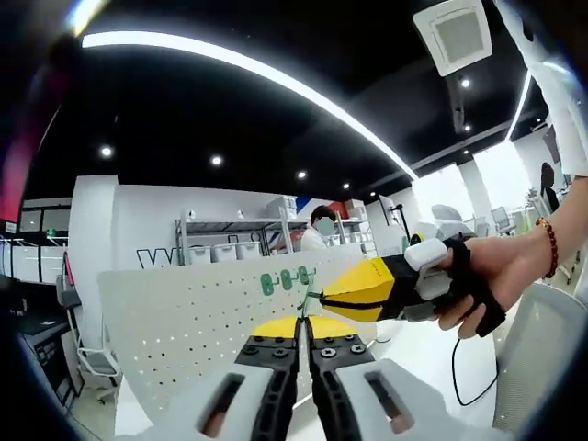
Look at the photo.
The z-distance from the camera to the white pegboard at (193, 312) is 0.26m.
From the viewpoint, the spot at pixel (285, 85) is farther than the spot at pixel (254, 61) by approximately 0.33m.
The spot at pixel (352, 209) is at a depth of 5.06m.
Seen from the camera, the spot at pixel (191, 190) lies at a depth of 2.67m.
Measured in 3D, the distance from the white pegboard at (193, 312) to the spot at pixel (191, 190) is 2.92m.
